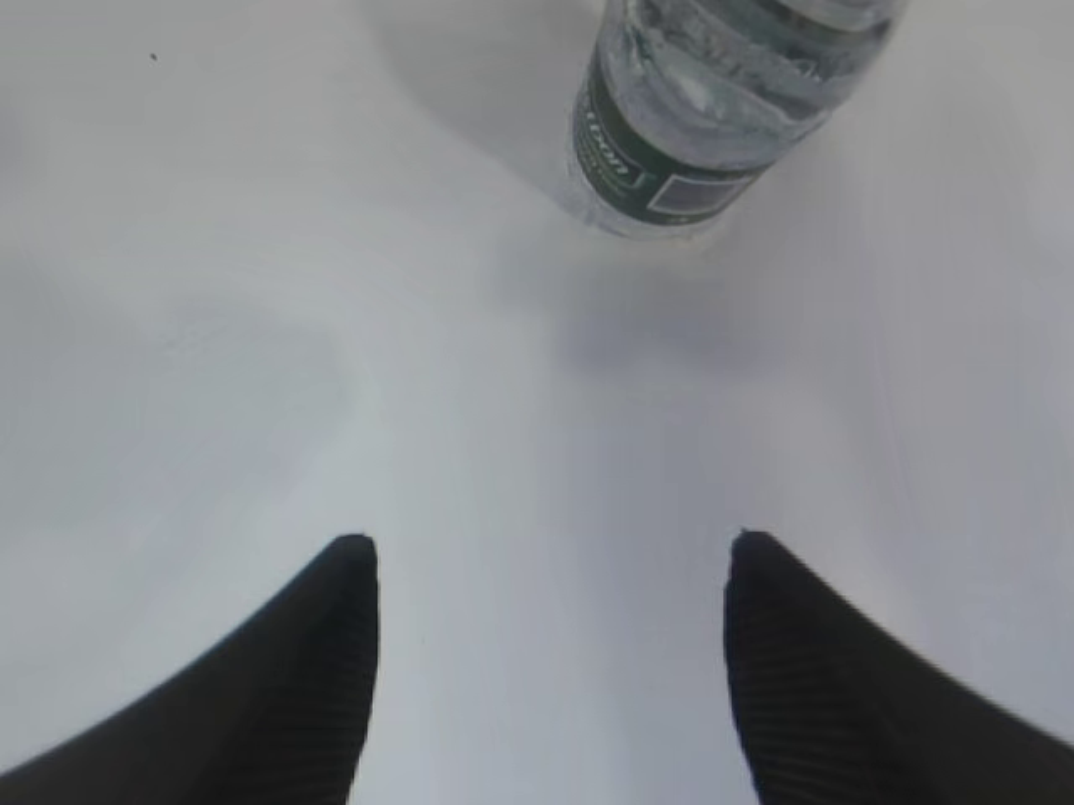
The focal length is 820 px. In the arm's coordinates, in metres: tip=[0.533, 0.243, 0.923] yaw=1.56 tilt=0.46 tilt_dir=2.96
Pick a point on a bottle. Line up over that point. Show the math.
Bottle: pixel (702, 91)
Where the gripper would land: (506, 511)
Offset right in the picture ≈ 0.033 m
Offset up in the picture ≈ 0.094 m
Picture right, in the arm's axes = (cos(yaw), sin(yaw)) = (cos(1.56), sin(1.56)) = (0.011, 1.000)
Picture up, in the arm's axes = (-sin(yaw), cos(yaw)) = (-1.000, 0.011)
Move = offset right * picture right + offset up * picture up = 0.033 * (0.011, 1.000) + 0.094 * (-1.000, 0.011) = (-0.094, 0.034) m
New position = tip + move = (0.533, 0.243) + (-0.094, 0.034) = (0.439, 0.277) m
Distance to move = sqrt((-0.094)^2 + 0.034^2) = 0.100 m
Lined up before the move (within 0.02 m)? 0.100 >= 0.02, so no
